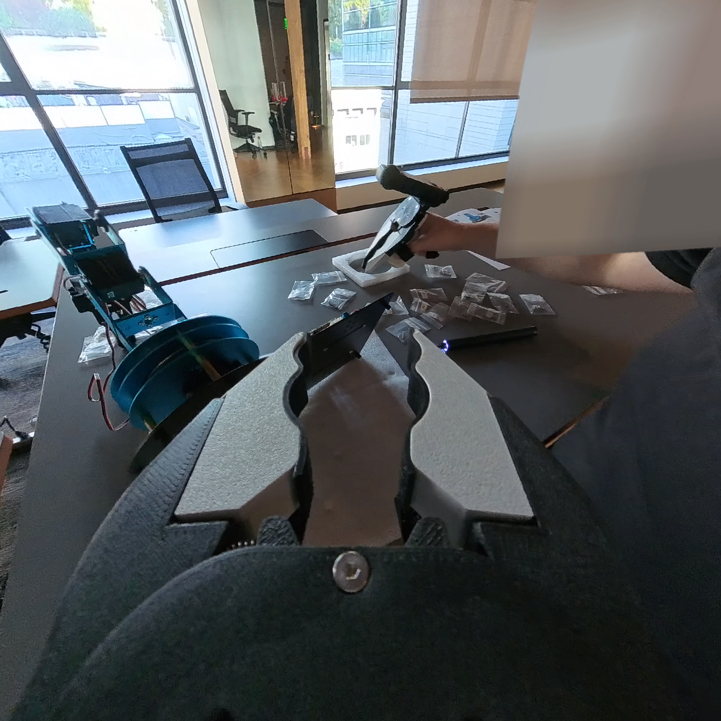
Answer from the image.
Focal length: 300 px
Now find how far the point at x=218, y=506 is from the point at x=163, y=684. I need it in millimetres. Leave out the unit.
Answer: 27
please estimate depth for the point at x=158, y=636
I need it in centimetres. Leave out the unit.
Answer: 4.3
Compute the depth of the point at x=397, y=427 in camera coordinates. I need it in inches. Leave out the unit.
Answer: 13.9
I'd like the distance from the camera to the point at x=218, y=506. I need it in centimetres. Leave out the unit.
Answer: 6.4
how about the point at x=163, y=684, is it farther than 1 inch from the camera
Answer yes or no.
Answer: yes
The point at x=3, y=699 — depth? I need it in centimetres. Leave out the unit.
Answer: 19.9
